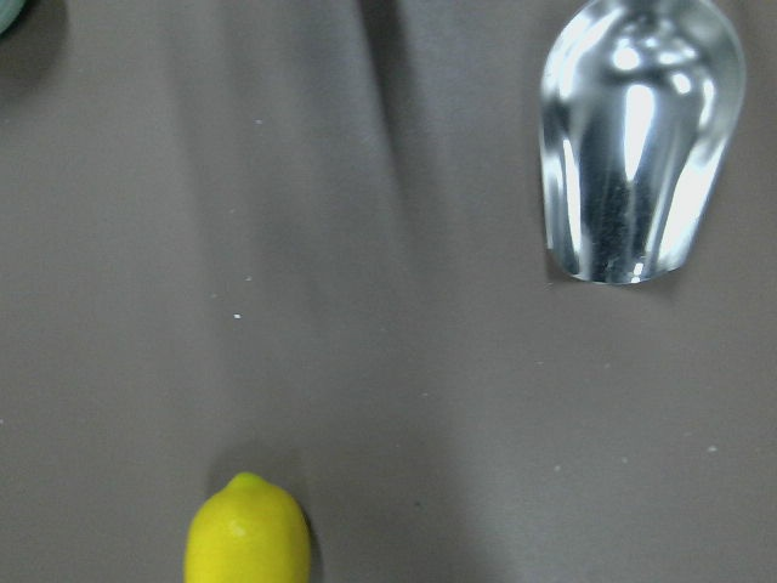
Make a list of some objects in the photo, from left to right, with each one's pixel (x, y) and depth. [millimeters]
- yellow lemon: [251, 530], 265 mm
- metal scoop: [680, 132], 255 mm

